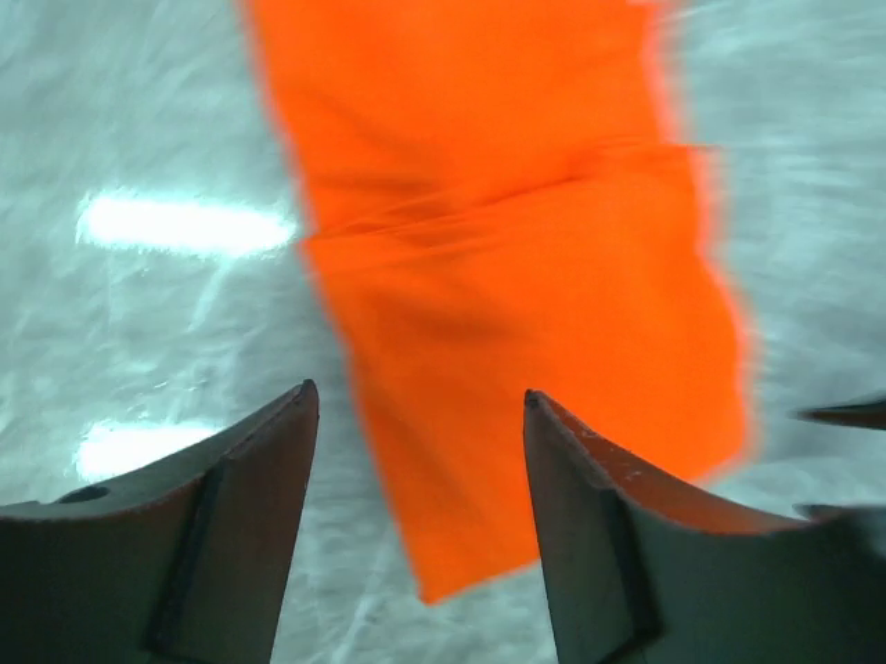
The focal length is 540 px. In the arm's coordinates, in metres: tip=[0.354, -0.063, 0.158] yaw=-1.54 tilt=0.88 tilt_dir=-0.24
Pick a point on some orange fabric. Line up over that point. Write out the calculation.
Orange fabric: at (503, 248)
Going straight down, the gripper lands at: (345, 357)
Gap right in the picture ≈ 0.078 m
Gap up in the picture ≈ 0.058 m
Picture right, in the arm's axes = (cos(yaw), sin(yaw)) = (cos(-1.54), sin(-1.54)) = (0.031, -1.000)
Picture up, in the arm's axes = (-sin(yaw), cos(yaw)) = (1.000, 0.031)
Move = gap right × picture right + gap up × picture up = 0.078 × (0.031, -1.000) + 0.058 × (1.000, 0.031) = (0.060, -0.076) m
New position = tip + move = (0.354, -0.063) + (0.060, -0.076) = (0.414, -0.139) m
Length of the move = √(0.060² + (-0.076)²) = 0.097 m
Lined up before moving (within 0.02 m)? 0.097 ≥ 0.02, so no
